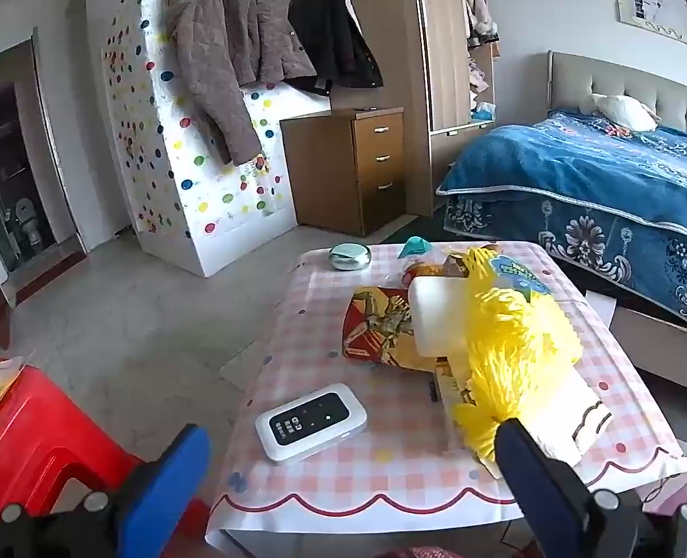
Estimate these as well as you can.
**Which would the camera see as farther away: the surface at 583,293 or the surface at 279,527?**
surface at 583,293

**The surface at 531,369 — depth, in cm? Just the number.**
23

**Could you estimate how far the surface at 196,105 is from the camera, in cm? Just the number.**
124

**Looking at this photo, is the surface at 510,328 farther from the camera than the surface at 455,146?**
no

**How far does the surface at 348,182 lie from the point of view of this shot, in cm? Just the number.**
155

**Q: distance between the surface at 348,182 and the surface at 279,527, in cm? Just the number.**
147

